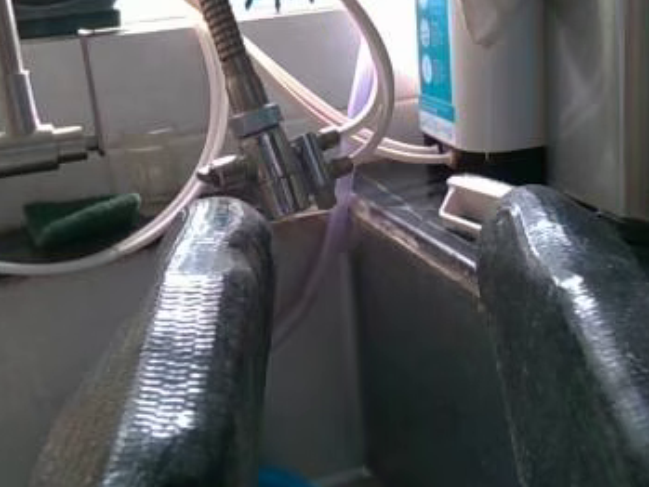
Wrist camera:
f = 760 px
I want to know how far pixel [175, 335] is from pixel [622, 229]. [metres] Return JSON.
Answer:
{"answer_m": 0.361}
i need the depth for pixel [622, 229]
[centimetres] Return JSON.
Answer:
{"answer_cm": 38.6}
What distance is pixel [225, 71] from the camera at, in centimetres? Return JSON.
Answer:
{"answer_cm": 33.8}
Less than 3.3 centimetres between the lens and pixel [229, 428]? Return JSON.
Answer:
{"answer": false}
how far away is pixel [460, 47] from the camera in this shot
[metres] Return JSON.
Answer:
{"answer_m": 0.440}
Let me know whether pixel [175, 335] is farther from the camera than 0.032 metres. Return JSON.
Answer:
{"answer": true}
